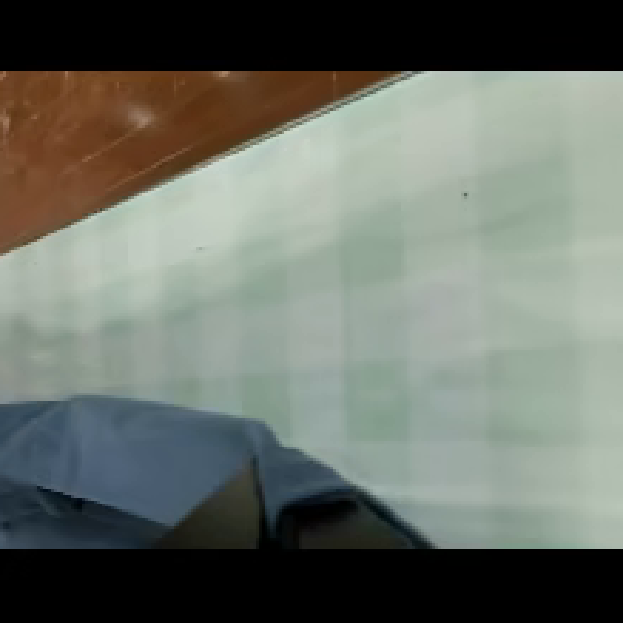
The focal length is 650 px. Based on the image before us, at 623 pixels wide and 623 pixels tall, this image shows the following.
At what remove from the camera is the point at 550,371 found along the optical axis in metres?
0.27

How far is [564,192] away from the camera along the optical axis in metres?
0.27

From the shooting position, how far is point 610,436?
25.5 cm

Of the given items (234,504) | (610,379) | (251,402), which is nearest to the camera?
(234,504)

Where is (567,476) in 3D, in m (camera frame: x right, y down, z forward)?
(0.102, 0.066, 0.264)

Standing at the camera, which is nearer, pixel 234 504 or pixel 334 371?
pixel 234 504

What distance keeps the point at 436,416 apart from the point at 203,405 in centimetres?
17.0

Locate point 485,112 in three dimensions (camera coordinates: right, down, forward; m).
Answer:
(0.075, -0.087, 0.297)

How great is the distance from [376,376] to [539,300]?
0.286ft

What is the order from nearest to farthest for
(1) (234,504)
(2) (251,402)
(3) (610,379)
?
(1) (234,504)
(3) (610,379)
(2) (251,402)

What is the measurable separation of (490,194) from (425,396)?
95 millimetres

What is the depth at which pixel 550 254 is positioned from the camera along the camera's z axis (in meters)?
0.27

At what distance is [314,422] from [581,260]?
0.515ft

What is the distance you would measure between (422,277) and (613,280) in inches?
3.26

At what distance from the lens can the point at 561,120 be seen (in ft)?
0.90

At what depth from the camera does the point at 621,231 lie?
25.7cm

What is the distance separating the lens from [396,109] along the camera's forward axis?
1.075 ft

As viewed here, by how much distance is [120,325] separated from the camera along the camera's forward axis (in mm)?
481

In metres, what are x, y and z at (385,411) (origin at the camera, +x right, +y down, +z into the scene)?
(0.036, 0.049, 0.322)

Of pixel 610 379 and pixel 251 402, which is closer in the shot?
pixel 610 379

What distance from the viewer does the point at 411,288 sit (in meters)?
0.32

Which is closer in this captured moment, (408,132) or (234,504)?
(234,504)

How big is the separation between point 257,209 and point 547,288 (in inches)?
7.13
